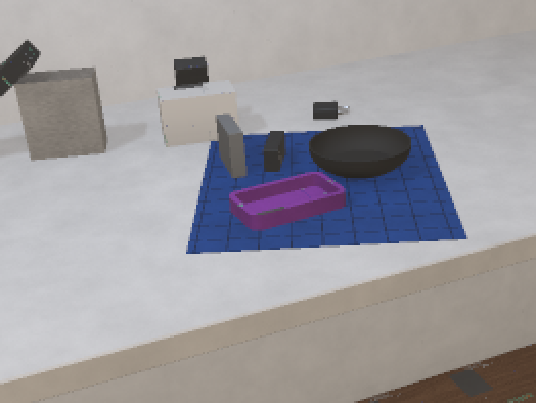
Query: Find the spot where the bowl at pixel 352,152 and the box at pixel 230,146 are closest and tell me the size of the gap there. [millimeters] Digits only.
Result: 74
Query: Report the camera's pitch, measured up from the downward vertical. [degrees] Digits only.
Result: 65
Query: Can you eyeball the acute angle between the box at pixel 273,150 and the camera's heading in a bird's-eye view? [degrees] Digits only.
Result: 10
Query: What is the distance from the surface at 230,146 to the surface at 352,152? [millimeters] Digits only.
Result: 152
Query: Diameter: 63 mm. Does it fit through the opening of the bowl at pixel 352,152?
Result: yep
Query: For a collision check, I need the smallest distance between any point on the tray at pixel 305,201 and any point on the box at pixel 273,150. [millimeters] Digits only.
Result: 57
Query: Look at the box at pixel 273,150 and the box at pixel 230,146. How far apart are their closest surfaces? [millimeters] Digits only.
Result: 23
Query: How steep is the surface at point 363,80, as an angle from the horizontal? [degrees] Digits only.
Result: 0
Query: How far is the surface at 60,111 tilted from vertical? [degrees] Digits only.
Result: 0
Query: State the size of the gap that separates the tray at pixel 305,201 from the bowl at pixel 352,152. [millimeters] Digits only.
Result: 8
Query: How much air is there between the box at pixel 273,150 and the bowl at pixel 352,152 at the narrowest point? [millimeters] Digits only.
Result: 35
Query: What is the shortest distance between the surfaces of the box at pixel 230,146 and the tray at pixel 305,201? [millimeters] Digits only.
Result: 67
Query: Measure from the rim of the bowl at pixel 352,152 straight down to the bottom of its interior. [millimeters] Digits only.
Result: 26
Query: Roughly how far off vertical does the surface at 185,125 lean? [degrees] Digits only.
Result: 0
